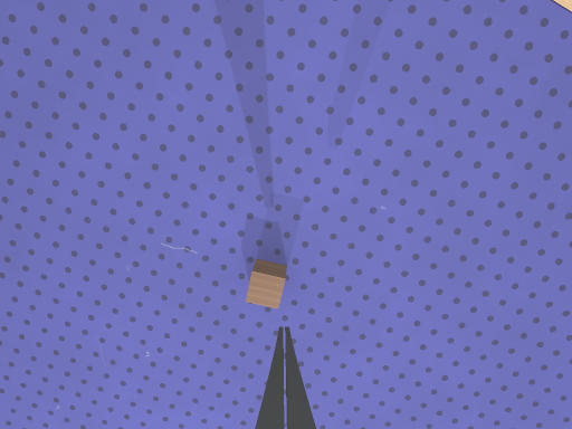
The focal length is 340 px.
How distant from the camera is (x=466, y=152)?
0.675 feet

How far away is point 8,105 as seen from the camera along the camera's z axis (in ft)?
0.693

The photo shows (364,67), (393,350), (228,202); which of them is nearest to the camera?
(364,67)

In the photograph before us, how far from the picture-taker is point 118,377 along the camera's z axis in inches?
10.05

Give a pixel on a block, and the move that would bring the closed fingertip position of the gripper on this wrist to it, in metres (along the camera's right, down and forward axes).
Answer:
(266, 284), offset (-0.011, -0.024, 0.022)

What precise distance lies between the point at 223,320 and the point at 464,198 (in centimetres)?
17.8

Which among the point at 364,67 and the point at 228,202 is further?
the point at 228,202

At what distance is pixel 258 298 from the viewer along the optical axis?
0.695ft

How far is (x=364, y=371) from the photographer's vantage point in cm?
24.5

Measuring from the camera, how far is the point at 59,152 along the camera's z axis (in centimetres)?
21.7

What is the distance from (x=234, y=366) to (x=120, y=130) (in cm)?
18.0

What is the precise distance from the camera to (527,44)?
0.190 meters

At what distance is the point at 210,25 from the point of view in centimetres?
19.5

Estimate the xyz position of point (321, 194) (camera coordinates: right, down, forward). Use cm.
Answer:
(2.2, -1.2, 21.6)

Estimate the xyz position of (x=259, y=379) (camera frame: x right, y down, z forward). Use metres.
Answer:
(-0.019, 0.121, 0.250)

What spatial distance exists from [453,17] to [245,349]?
24.6 cm

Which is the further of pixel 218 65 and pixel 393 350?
pixel 393 350

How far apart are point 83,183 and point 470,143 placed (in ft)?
0.800
